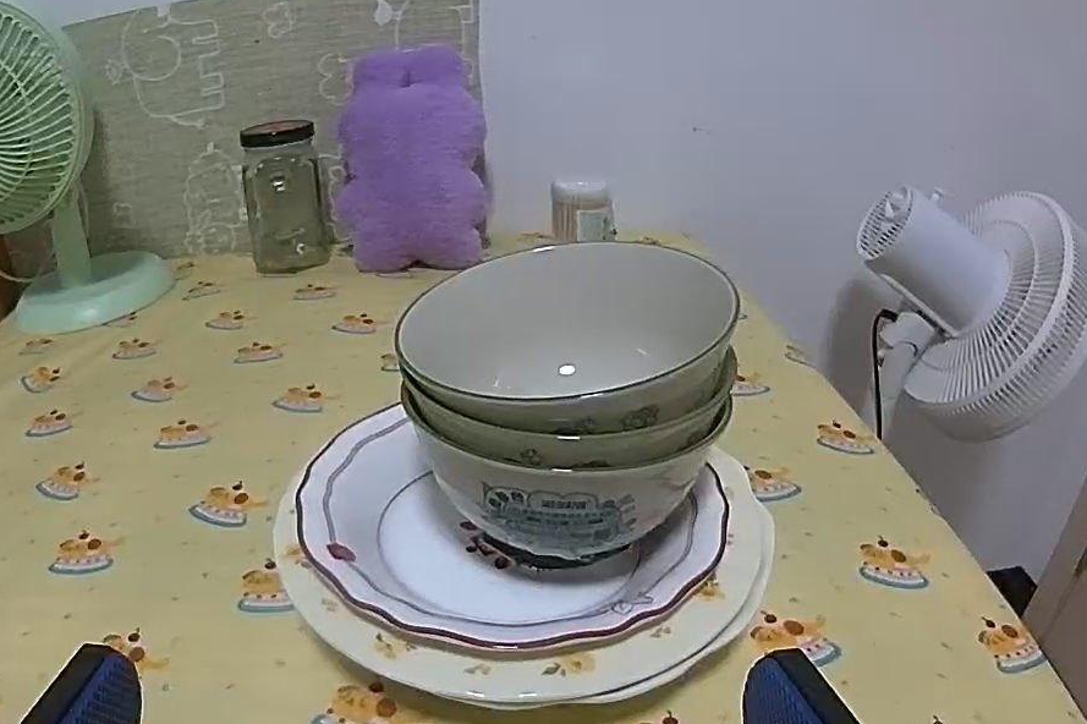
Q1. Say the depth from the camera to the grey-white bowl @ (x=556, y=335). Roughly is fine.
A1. It's 12 inches away.

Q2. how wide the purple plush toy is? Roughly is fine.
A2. Somewhere near 5 inches.

